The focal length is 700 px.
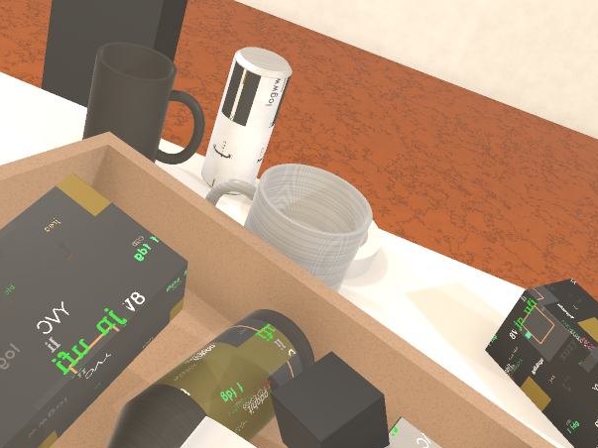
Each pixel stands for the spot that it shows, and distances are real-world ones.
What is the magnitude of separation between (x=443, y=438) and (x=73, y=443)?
23.3 centimetres

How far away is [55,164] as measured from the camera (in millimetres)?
506

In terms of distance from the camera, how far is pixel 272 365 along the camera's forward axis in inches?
17.00

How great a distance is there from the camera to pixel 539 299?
1.857ft

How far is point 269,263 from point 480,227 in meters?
2.09

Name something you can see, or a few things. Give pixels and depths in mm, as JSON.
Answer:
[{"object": "can", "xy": [246, 116], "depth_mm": 625}, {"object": "block", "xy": [330, 412], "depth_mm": 366}, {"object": "mug", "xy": [138, 100], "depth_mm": 584}]

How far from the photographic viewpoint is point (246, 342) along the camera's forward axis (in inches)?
17.15

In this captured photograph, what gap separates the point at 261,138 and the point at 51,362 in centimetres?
35.3

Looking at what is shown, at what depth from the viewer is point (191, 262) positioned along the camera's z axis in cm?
53.8

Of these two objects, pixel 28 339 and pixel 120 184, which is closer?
pixel 28 339

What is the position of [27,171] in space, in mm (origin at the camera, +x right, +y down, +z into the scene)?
(-188, -36, 486)

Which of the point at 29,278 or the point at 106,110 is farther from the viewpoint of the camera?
the point at 106,110

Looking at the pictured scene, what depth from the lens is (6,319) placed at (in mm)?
339

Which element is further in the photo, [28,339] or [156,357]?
[156,357]

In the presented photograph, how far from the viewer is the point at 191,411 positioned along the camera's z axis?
0.38m

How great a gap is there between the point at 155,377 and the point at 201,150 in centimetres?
187.1

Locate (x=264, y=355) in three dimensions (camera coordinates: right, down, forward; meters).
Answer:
(-0.021, 0.081, 0.432)

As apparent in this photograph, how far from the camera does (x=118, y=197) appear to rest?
55.9 cm
